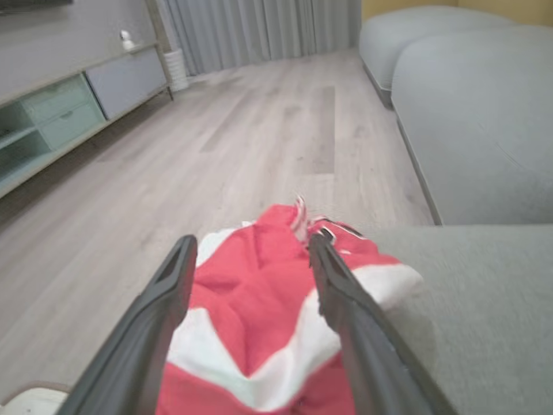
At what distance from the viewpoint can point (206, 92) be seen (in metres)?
2.710

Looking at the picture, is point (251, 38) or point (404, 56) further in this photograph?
point (251, 38)

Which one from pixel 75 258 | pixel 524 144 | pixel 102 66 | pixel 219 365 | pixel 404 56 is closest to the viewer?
pixel 219 365

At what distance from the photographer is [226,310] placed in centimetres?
17.1

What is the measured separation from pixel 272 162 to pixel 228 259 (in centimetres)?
112.6

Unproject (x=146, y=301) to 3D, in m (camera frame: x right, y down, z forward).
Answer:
(-0.035, 0.025, 0.072)

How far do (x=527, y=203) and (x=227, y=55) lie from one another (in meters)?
3.633

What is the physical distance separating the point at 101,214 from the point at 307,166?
0.939 metres

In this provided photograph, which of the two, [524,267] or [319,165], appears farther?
[319,165]

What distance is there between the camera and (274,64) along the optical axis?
10.491 ft

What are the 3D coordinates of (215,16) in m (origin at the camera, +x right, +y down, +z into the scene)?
(-0.695, -2.169, 3.193)

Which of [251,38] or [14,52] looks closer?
[14,52]

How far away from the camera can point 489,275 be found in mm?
261

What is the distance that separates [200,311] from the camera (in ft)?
0.540

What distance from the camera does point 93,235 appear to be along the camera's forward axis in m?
1.080

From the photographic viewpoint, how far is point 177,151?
162.6 centimetres

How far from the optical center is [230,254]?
0.228 meters

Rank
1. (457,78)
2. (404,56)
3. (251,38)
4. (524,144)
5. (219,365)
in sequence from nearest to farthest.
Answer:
(219,365)
(524,144)
(457,78)
(404,56)
(251,38)

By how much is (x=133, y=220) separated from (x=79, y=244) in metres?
0.226

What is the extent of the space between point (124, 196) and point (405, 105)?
4.132 ft

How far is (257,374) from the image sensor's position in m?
0.132

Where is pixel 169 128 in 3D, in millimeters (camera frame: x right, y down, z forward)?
(-774, -569, 1997)

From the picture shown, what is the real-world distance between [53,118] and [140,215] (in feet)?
3.058
